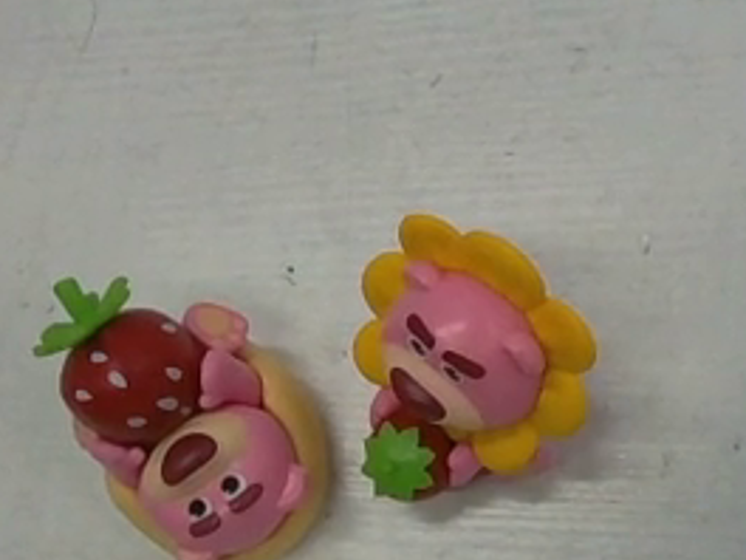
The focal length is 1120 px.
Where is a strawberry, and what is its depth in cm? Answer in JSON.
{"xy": [134, 357], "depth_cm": 23.6}
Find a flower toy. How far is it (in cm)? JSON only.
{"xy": [473, 357], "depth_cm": 22.1}
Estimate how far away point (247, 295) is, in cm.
29.0
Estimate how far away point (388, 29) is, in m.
0.30
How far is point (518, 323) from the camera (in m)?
0.22
